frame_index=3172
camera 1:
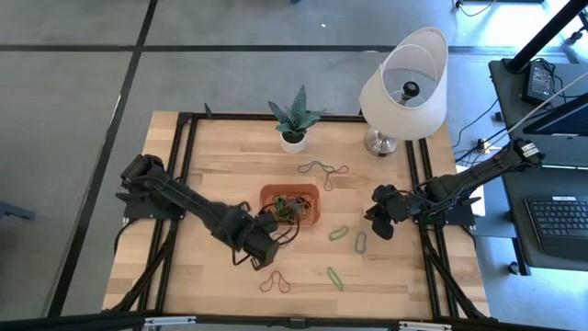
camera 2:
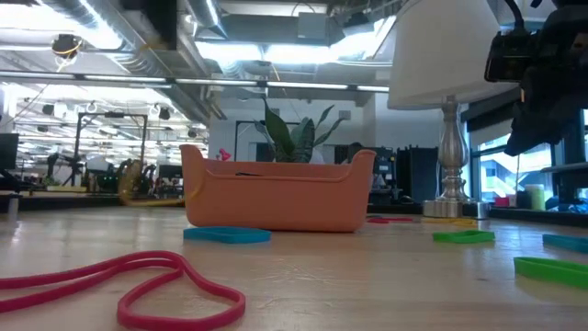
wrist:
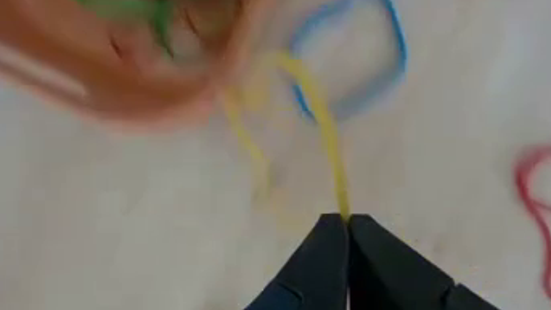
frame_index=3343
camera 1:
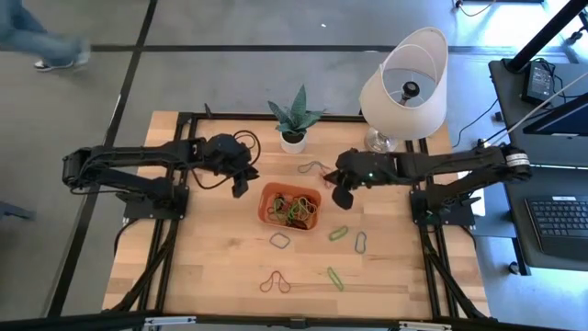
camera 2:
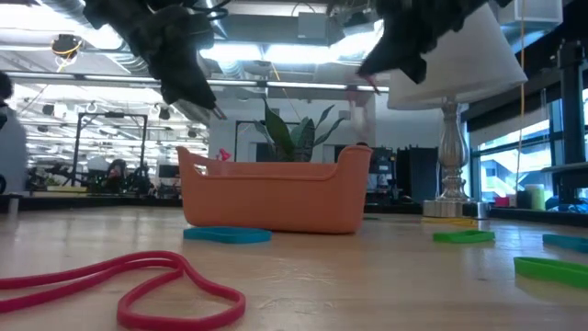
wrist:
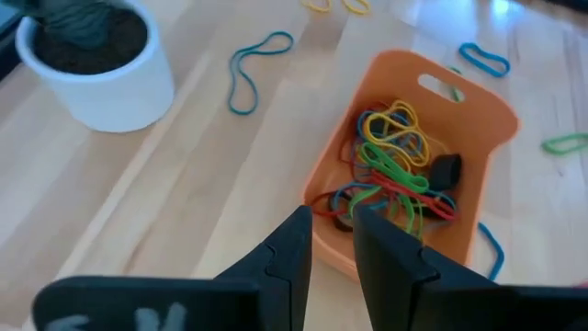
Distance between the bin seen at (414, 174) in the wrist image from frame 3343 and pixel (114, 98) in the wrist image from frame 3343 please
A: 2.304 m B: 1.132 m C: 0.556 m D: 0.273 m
D
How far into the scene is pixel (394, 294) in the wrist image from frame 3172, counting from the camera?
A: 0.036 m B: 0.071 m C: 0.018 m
B
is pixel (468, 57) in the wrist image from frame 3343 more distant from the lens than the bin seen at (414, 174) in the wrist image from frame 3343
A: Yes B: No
A
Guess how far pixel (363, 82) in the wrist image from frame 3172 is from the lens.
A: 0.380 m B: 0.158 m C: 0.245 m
C
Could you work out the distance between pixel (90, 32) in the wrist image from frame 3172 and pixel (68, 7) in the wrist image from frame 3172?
0.016 m
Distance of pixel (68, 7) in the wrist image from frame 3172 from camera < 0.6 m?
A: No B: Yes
B
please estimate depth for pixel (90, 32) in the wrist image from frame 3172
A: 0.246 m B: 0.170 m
A
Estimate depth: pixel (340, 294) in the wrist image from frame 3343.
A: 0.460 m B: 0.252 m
B
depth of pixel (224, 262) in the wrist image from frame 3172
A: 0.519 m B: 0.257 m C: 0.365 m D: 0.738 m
B
